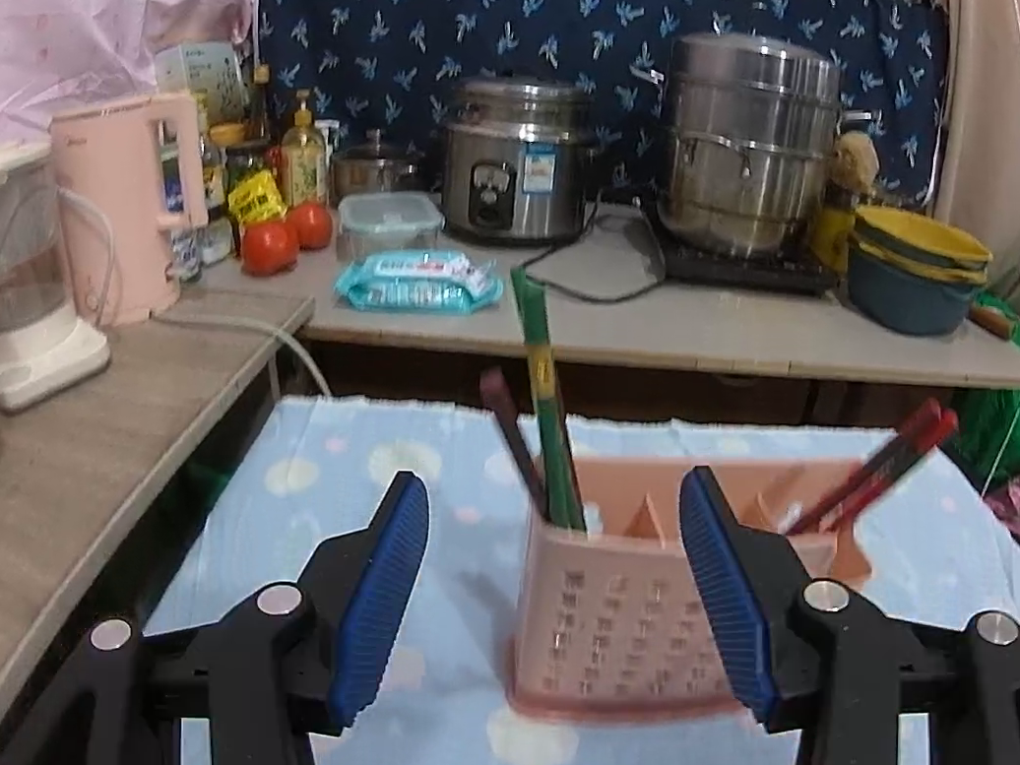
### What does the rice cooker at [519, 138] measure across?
23.0 cm

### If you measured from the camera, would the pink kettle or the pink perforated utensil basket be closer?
the pink perforated utensil basket

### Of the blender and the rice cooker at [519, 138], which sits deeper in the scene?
the rice cooker

